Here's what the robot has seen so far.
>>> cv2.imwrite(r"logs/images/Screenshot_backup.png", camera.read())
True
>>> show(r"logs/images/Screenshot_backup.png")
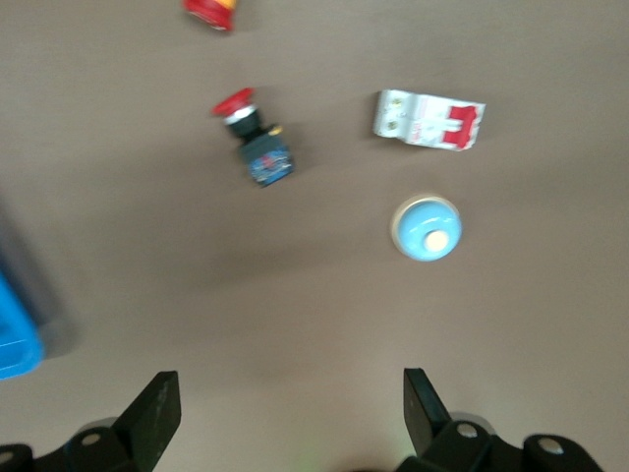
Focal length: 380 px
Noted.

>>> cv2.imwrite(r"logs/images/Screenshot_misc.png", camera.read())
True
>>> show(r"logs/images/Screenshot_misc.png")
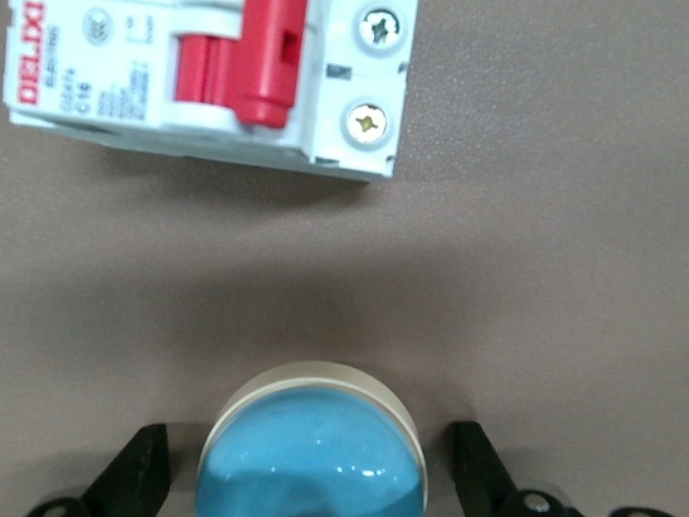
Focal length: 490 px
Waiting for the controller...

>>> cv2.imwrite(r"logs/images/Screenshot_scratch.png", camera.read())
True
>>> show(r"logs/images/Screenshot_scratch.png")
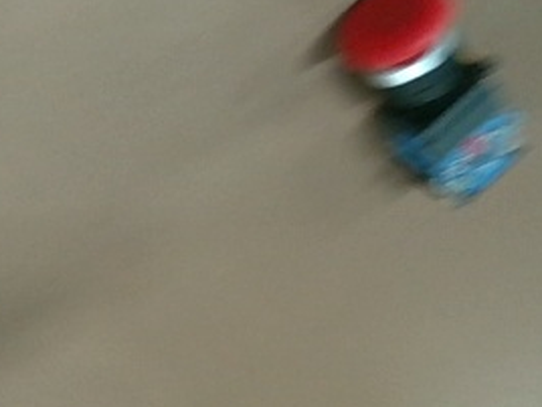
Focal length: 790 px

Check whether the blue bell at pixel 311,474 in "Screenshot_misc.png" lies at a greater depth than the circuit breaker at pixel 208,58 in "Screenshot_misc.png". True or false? True.
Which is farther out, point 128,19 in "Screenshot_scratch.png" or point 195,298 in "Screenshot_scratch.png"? Point 195,298 in "Screenshot_scratch.png".
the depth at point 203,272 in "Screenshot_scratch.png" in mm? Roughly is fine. About 287 millimetres.
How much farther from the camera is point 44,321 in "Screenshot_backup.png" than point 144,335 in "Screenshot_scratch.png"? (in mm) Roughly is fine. 119 millimetres.
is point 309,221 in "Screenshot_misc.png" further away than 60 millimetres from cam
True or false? True.
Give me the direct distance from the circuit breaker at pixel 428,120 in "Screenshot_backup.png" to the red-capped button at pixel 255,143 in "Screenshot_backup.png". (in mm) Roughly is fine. About 139 millimetres.
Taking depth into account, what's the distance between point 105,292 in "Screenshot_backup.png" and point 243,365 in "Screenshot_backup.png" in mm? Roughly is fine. About 169 millimetres.
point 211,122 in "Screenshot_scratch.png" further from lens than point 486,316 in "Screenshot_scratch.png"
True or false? False.
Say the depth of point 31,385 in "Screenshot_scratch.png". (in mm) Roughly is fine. About 272 millimetres.
